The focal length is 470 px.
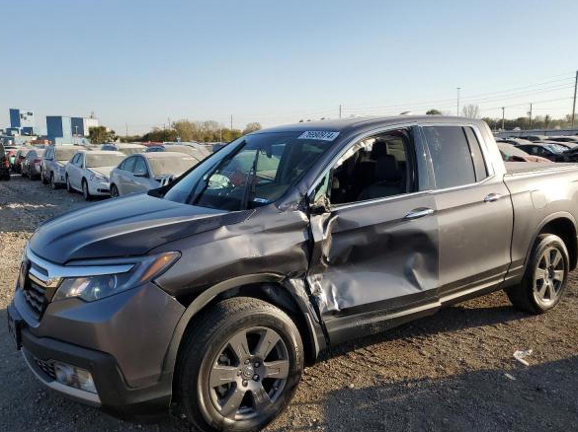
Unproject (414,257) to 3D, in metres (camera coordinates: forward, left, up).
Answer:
(3.50, -0.93, -0.31)

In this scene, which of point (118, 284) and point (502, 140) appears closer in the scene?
point (118, 284)

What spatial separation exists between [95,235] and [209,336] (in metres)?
0.91

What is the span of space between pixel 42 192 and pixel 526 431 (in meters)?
17.4

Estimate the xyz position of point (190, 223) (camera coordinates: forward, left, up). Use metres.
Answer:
(2.83, 0.59, -0.04)

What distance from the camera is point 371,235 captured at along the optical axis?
330cm

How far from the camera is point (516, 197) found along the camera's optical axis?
4.19 m

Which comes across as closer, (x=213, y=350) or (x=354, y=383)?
(x=213, y=350)

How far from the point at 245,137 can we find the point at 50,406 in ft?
8.53

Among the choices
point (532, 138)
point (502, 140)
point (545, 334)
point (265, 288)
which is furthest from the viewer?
point (532, 138)

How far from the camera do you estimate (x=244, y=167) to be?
3733 mm

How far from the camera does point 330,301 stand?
311 cm

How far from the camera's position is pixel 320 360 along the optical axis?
3819 millimetres

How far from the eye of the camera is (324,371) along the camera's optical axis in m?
3.65

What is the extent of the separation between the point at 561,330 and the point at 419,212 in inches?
79.0

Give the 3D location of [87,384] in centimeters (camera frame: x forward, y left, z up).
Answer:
(250, 107, -89)

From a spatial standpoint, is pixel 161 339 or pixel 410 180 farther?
pixel 410 180

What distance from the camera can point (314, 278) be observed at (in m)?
3.08

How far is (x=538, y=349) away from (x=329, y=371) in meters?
1.80

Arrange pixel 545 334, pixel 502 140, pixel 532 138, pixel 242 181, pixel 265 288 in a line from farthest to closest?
pixel 532 138, pixel 502 140, pixel 545 334, pixel 242 181, pixel 265 288

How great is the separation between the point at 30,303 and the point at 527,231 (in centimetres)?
400

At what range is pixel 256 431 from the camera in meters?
2.85

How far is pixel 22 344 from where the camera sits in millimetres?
2796
